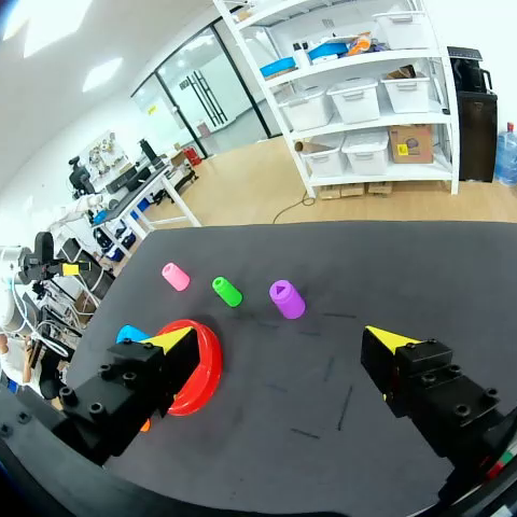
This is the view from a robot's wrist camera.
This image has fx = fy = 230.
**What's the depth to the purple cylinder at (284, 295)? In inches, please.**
Its depth is about 11 inches.

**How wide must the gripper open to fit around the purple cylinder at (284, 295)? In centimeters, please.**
Roughly 3 centimeters.

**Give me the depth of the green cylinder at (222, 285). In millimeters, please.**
It's about 345 millimeters away.

